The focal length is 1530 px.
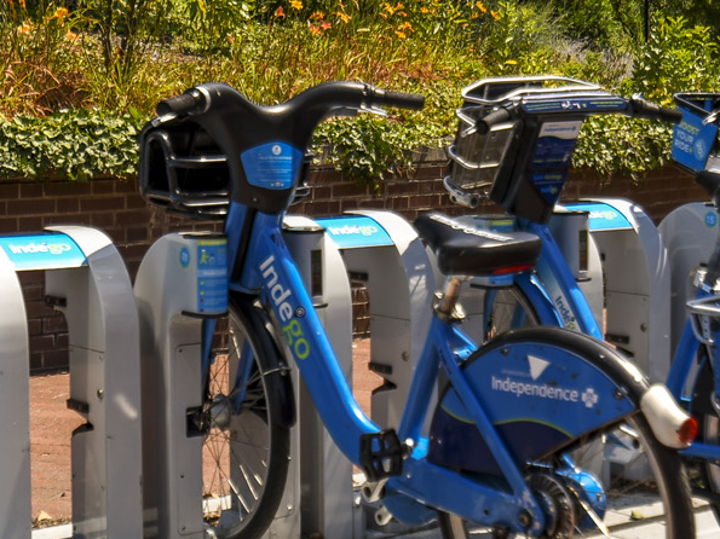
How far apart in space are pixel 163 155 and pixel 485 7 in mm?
10468

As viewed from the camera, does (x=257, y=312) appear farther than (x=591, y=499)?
Yes

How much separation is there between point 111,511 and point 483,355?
50.7 inches

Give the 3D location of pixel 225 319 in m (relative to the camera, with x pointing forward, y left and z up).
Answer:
(4.72, 0.39, -0.15)

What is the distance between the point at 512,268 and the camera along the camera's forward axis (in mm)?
4124

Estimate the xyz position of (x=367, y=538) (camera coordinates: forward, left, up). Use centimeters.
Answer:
(506, -3, -87)

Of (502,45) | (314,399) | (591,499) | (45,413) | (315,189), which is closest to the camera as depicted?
(591,499)

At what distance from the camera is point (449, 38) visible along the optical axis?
41.8 ft

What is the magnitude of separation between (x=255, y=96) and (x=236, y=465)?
5.50 m

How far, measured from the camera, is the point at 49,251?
455cm

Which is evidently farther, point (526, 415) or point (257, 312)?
point (257, 312)

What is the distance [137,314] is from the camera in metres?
4.63

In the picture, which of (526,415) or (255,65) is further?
(255,65)

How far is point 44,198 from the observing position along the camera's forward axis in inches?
338

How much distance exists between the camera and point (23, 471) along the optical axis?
14.5 feet

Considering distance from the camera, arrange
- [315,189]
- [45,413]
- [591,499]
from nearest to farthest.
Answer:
[591,499] → [45,413] → [315,189]

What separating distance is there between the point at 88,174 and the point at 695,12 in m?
35.1

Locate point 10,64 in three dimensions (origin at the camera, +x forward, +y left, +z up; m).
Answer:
(9.72, 2.11, 1.26)

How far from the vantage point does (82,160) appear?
28.3ft

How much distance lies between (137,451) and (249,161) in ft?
2.95

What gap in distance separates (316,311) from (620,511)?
3.58 ft

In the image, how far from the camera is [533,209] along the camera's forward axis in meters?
4.59

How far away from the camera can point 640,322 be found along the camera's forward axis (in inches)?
220
